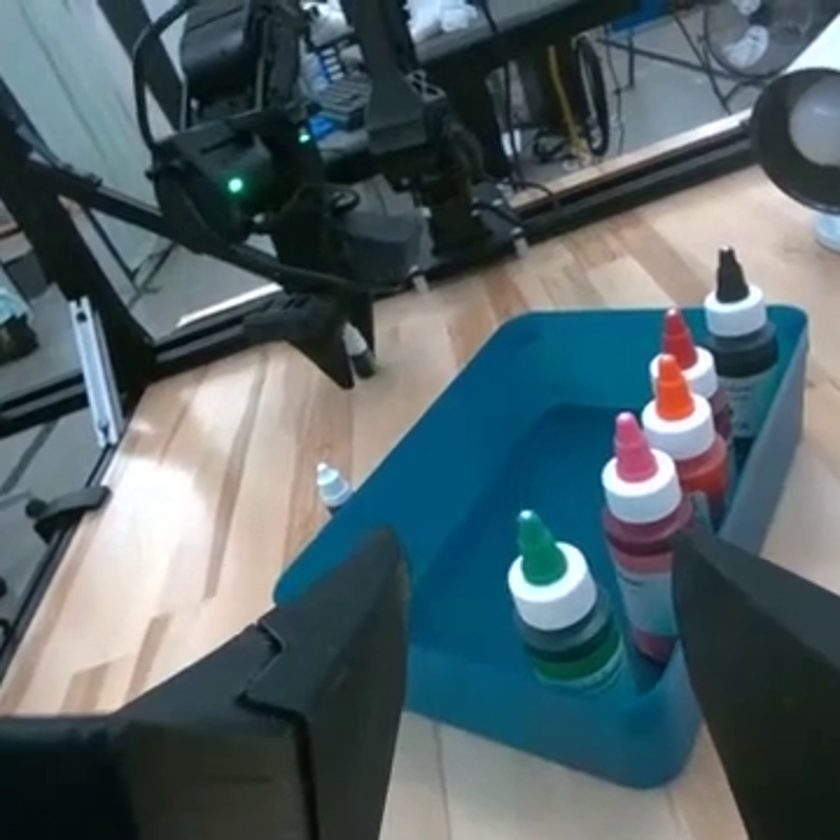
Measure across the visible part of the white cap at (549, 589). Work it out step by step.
Real size ≈ 2.6 cm
Edges: (517, 602), (588, 574)
Apparent size = √((588 − 517)² + (602 − 574)²) = 76 px
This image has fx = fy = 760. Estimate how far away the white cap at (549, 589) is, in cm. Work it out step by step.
Depth = focal length × real size ÷ apparent size = 760 × 2.6 ÷ 76 = 26.0 cm
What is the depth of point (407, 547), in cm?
41.3
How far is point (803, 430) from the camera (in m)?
0.421
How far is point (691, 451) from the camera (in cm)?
29.8
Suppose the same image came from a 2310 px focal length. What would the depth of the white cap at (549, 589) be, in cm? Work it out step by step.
Depth = focal length × real size ÷ apparent size = 2310 × 2.6 ÷ 76 = 79.0 cm
